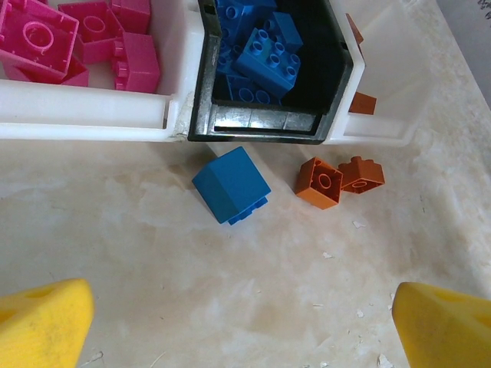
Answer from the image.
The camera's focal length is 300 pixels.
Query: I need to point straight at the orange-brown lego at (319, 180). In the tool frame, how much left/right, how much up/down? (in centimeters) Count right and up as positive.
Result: (+6.3, -3.2)
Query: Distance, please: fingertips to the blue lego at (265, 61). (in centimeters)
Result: 18.8
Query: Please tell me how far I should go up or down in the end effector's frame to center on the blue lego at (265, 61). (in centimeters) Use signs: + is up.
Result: +5.7
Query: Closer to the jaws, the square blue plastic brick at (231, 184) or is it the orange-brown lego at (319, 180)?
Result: square blue plastic brick
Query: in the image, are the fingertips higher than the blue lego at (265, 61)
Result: no
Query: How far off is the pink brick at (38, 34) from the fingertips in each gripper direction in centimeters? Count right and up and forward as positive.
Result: (-10.8, +7.5, +10.6)
